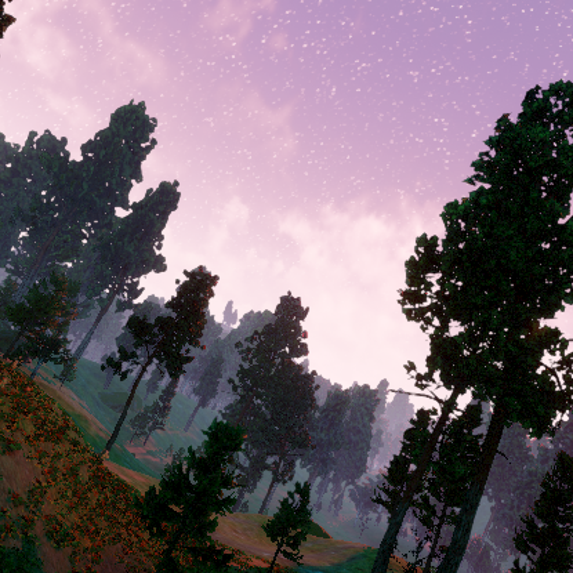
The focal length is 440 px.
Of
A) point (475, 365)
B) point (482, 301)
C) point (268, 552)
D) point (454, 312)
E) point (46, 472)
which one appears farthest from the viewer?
point (268, 552)

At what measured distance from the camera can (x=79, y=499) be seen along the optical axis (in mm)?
20895

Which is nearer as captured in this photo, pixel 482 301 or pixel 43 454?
pixel 43 454

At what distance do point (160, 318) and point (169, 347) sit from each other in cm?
366

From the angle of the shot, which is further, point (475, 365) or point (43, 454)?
point (475, 365)

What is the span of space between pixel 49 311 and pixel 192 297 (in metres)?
22.0

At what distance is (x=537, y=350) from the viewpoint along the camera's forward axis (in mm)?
27186

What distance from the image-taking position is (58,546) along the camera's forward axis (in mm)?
17678

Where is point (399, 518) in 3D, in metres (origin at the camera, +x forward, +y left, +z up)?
(27.10, -7.17, -14.65)

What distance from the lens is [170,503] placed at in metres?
19.2

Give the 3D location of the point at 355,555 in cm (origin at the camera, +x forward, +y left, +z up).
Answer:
(4220, -685, -2652)

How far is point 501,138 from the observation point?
35589 mm

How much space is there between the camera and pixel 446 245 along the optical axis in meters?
33.3

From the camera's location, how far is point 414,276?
2952 cm

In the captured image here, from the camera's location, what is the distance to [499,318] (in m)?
26.5

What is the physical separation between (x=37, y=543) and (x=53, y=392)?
49507 mm

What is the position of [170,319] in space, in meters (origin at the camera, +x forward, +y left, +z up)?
(55.04, 14.31, -4.26)

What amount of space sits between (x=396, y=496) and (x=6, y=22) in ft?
203

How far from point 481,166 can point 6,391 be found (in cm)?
3389

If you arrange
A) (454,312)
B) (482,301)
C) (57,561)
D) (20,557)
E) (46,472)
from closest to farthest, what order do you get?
(20,557), (57,561), (46,472), (482,301), (454,312)

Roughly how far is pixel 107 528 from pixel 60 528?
376 cm

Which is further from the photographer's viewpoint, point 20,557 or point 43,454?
point 43,454

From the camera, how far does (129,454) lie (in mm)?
67554
